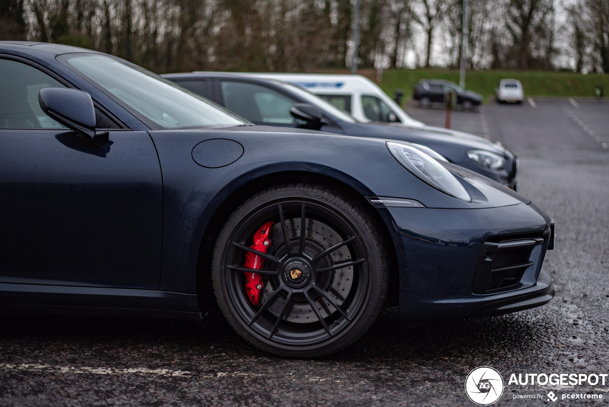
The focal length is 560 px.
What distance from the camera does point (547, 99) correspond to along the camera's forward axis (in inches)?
1735

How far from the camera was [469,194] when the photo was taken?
2467 mm

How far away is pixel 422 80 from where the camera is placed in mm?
40188

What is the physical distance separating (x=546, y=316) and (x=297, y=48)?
1929cm

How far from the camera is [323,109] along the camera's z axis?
19.9 ft

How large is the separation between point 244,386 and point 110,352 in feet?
2.36

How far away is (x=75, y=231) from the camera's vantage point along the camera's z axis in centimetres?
240

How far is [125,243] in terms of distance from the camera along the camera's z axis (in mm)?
2391

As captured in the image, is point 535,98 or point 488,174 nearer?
point 488,174

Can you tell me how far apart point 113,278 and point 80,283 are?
15 cm

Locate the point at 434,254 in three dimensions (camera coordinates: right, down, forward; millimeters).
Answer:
(531, 210, 2277)

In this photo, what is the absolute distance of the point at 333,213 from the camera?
92.2 inches

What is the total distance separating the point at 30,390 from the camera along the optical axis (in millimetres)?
2119

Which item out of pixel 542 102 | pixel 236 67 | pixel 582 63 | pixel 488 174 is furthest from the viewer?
pixel 582 63

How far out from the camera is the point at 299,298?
2.41 meters

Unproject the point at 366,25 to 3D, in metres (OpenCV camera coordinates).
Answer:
(5.48, -15.57, 48.81)

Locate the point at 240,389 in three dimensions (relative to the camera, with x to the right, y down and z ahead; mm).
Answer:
(-246, 715, 2139)

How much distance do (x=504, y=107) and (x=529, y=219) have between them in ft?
130

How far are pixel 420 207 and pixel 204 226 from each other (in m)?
0.91

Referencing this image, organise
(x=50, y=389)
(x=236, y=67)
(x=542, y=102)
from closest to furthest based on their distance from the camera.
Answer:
(x=50, y=389) → (x=236, y=67) → (x=542, y=102)

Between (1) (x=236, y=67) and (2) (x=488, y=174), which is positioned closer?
(2) (x=488, y=174)

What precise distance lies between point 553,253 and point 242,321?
3.21m

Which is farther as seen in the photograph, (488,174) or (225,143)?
(488,174)
